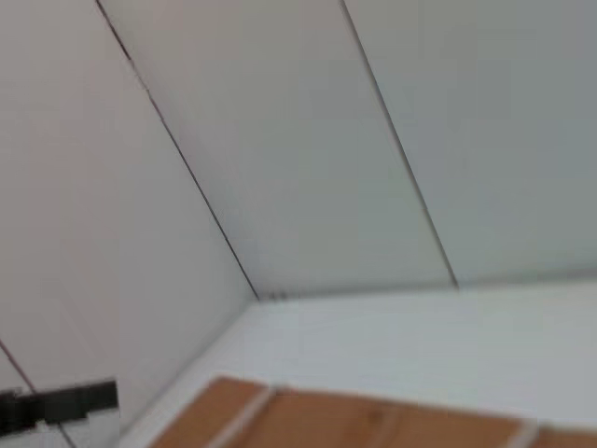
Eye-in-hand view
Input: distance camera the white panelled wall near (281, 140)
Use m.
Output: 0.88 m
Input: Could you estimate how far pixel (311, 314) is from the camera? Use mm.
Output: 937 mm
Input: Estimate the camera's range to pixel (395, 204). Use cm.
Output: 81 cm
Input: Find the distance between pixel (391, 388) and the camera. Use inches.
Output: 26 in
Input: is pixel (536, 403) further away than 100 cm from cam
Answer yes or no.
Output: no
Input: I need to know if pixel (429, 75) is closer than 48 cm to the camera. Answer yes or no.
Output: no
